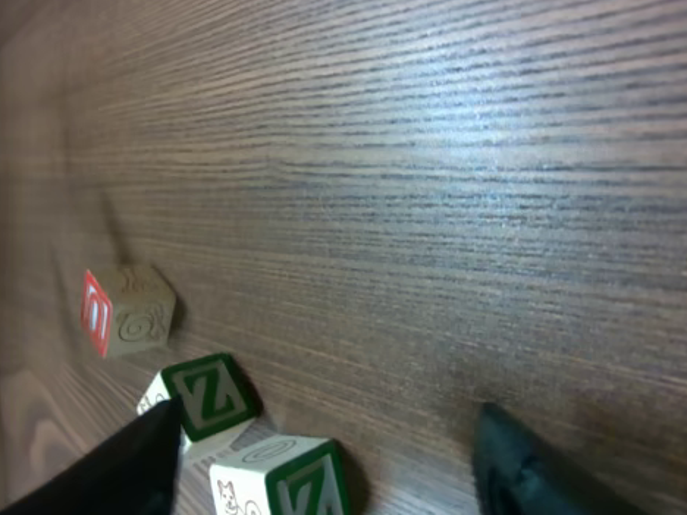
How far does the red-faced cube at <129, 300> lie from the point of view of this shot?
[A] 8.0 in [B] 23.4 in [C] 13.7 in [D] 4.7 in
A

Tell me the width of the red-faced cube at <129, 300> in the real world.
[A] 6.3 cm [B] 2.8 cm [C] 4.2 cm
C

